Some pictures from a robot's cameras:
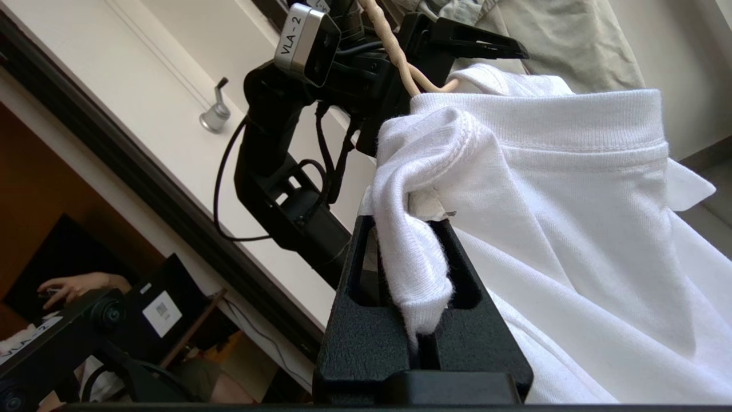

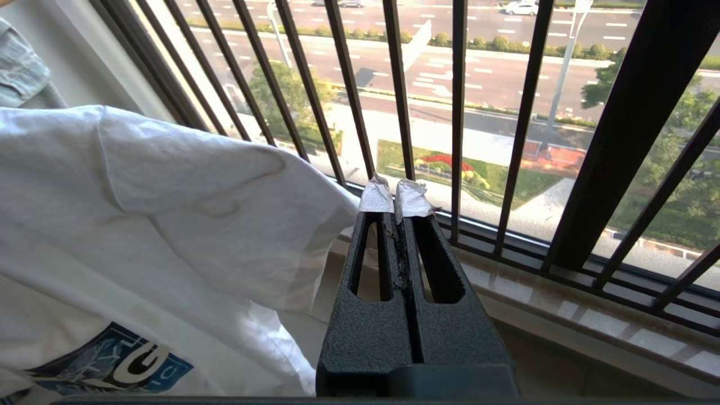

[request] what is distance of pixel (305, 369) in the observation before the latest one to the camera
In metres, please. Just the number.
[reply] 1.69
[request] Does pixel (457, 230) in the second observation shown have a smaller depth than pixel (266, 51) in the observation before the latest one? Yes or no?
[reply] Yes.
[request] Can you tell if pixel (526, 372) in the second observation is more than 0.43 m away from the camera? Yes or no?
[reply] Yes.
